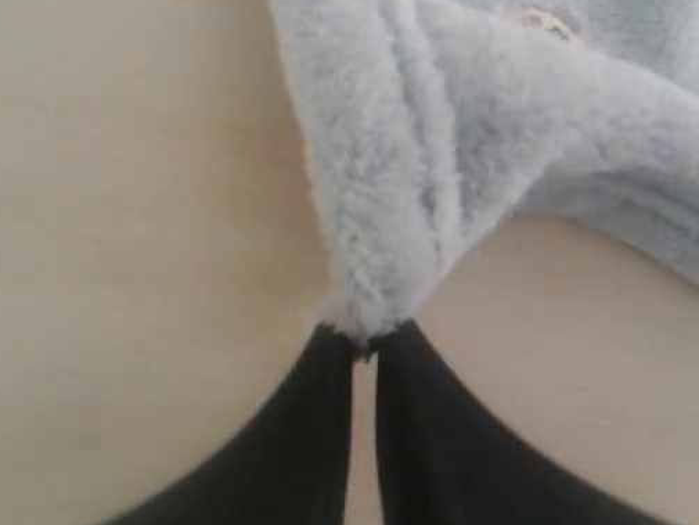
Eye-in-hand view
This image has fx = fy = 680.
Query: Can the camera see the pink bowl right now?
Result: No
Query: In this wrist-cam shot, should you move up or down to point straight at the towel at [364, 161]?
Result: Aiming the end effector at the towel at [364, 161] requires, in the camera image, a move up.
